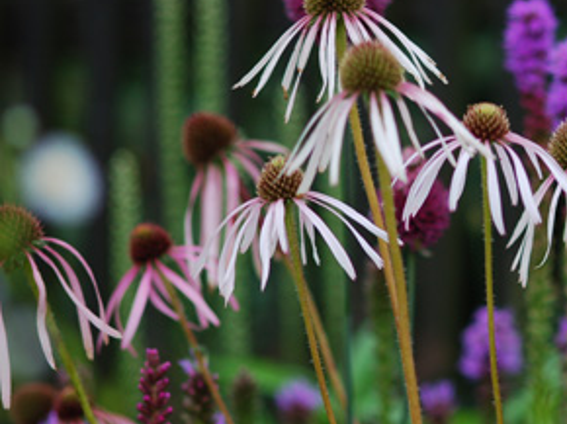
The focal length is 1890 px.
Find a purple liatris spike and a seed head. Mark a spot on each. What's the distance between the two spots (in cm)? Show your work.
Purple liatris spike: at (530, 57), depth ≈ 126.4 cm
Seed head: at (370, 69), depth ≈ 87.6 cm
Difference across the image ≈ 9.1 cm
Depth difference = 126.4 − 87.6 = 38.8 cm
Straight-line distance = √(difference across the image² + depth difference²) = √(9.1² + 38.8²) = 39.9 cm
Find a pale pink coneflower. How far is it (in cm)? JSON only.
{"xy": [321, 36], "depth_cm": 92.8}
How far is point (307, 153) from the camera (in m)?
0.84
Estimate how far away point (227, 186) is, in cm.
119.5
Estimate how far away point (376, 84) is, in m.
0.87
